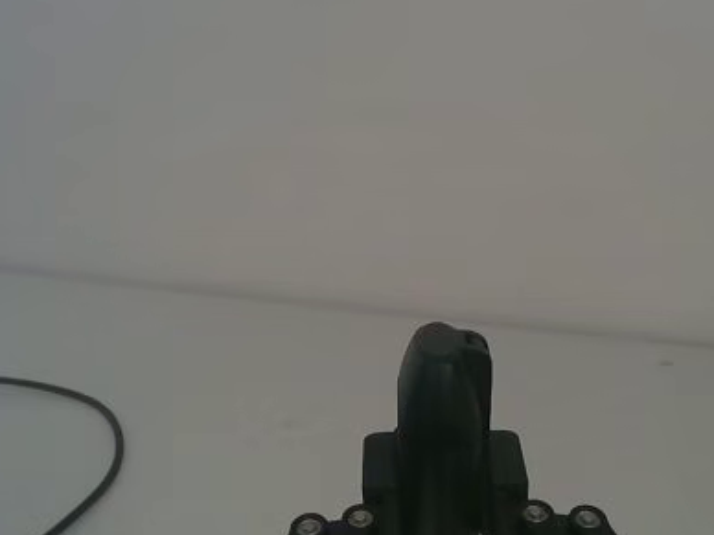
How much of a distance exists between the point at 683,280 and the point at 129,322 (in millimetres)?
386

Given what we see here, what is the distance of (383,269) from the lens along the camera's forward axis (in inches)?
21.43

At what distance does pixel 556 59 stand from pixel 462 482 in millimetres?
366

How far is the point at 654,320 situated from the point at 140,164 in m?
0.395

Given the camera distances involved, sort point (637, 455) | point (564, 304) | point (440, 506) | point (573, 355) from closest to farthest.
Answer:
point (440, 506), point (637, 455), point (573, 355), point (564, 304)

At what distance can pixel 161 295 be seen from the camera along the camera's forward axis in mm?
535

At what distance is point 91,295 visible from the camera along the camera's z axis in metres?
0.540

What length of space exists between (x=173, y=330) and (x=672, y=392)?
32.0 cm

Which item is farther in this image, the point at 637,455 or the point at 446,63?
the point at 446,63

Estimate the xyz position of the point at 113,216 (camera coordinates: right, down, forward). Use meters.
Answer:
(-0.188, -0.039, 0.578)

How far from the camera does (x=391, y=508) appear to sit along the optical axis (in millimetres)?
147

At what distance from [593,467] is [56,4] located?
1.474 ft

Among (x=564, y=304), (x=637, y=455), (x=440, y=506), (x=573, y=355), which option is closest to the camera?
(x=440, y=506)

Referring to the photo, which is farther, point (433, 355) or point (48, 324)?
point (48, 324)

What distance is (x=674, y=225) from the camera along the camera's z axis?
18.99 inches

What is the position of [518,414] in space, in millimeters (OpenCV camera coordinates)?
(91, 83, 398)

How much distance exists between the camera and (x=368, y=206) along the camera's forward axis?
1.732ft

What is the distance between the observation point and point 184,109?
0.523m

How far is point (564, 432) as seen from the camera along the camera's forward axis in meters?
0.383

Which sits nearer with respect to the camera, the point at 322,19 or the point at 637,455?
the point at 637,455

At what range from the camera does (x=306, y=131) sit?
51.1 centimetres

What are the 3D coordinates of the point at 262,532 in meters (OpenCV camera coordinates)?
(-0.044, 0.125, 0.336)

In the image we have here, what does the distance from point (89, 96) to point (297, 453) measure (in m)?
0.311
